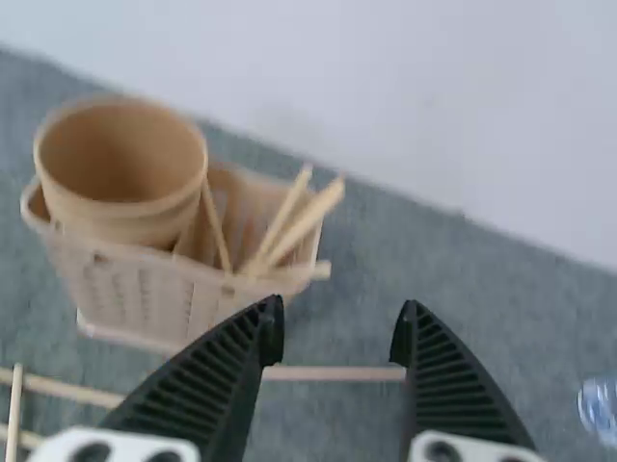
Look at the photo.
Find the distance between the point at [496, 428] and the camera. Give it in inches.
3.2 inches.

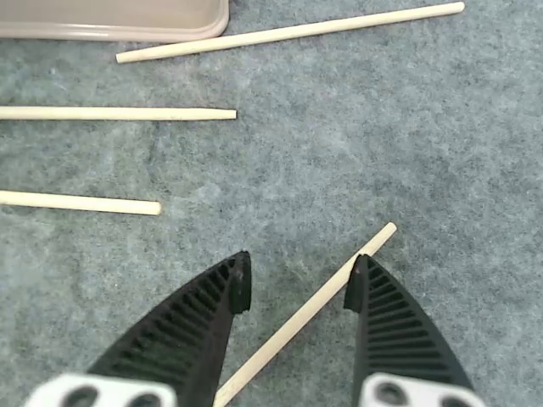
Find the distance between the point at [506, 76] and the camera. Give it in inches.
7.7 inches.

